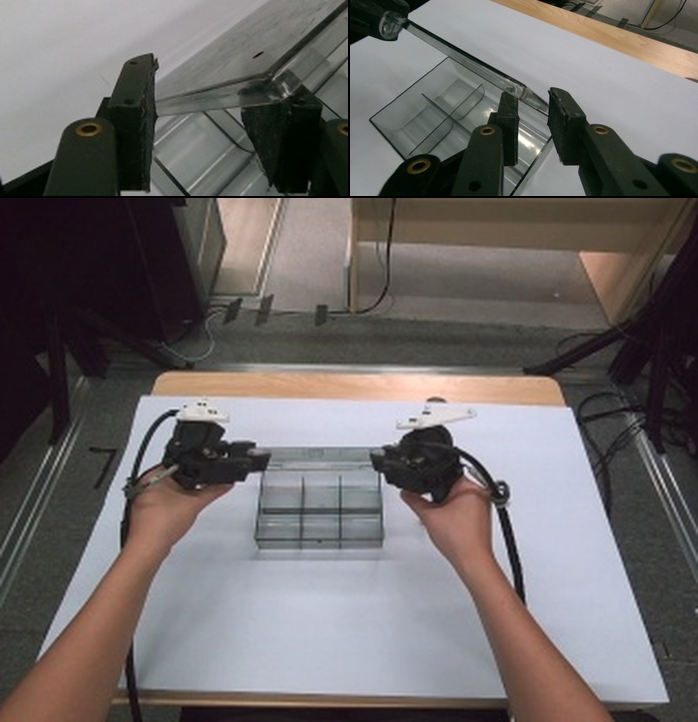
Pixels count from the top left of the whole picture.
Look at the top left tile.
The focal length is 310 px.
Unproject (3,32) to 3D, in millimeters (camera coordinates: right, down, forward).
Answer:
(-138, -53, 245)

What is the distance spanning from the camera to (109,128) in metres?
0.077

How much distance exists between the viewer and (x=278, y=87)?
0.238 feet

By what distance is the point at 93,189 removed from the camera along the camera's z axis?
5.8 cm

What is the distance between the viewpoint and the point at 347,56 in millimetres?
249

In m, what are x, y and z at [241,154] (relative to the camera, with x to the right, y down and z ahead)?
(0.046, 0.039, 0.218)

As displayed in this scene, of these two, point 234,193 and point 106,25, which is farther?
point 106,25

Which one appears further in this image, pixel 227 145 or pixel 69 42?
pixel 69 42

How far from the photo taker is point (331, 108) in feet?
0.807

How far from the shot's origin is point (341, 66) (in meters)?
0.260

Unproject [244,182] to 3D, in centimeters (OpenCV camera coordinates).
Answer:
(4.6, 5.5, 21.0)

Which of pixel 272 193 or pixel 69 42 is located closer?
pixel 272 193

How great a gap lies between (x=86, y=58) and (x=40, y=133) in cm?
6.8

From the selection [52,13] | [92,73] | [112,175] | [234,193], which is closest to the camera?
[112,175]

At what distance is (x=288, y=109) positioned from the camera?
0.075m

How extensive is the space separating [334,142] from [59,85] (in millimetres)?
201

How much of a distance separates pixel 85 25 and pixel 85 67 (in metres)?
0.043

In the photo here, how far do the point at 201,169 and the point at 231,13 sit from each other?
14.8 centimetres

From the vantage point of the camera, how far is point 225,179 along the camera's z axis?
20.9 cm

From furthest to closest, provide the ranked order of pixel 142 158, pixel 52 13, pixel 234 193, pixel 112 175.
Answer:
pixel 52 13
pixel 234 193
pixel 142 158
pixel 112 175

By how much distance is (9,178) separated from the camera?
0.645ft

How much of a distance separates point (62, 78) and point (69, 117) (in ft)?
0.112

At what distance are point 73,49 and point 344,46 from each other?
8.48 inches
